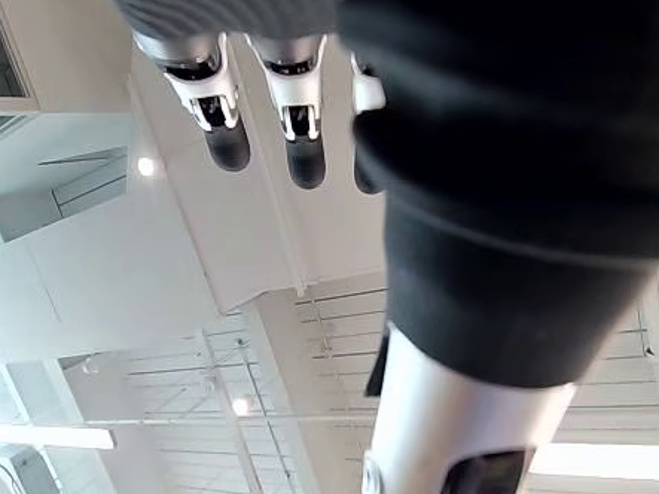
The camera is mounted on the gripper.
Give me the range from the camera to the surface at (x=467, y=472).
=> Estimated at 62 mm.
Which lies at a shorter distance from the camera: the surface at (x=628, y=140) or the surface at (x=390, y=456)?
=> The surface at (x=628, y=140) is closer to the camera.
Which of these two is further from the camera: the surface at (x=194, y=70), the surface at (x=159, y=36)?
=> Probably the surface at (x=194, y=70).
